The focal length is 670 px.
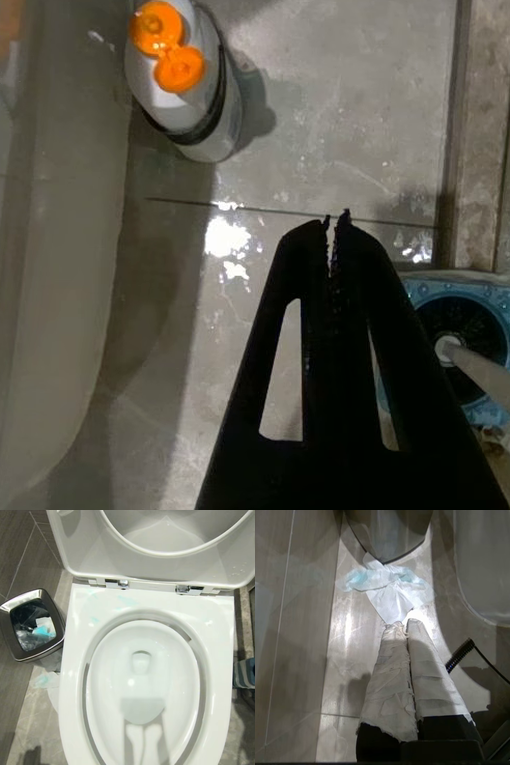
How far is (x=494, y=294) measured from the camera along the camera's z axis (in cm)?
46.6

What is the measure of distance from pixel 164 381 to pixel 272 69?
1.058 feet

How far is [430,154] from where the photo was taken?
633 mm

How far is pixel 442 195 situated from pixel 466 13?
162 millimetres

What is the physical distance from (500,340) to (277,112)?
302 millimetres

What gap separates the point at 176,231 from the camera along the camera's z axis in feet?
2.14

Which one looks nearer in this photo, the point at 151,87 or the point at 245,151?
the point at 151,87

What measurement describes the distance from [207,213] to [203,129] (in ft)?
0.55

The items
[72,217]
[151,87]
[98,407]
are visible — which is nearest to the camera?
[151,87]

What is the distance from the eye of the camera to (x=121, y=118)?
0.63m

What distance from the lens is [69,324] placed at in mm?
556

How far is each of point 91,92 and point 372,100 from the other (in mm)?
260

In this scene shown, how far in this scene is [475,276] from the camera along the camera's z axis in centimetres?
48.4

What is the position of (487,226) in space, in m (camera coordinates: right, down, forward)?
(0.205, -0.025, 0.588)

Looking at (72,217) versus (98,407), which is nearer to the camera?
(72,217)

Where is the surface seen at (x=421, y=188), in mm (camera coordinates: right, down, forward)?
(157, -63, 635)

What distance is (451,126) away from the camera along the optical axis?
616mm

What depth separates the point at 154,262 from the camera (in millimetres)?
654

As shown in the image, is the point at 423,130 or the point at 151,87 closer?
the point at 151,87

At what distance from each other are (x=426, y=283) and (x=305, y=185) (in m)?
0.20

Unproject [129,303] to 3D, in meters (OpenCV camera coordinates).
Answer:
(-0.127, 0.049, 0.657)

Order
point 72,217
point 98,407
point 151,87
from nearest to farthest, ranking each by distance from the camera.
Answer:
point 151,87
point 72,217
point 98,407

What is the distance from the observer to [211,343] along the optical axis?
654mm
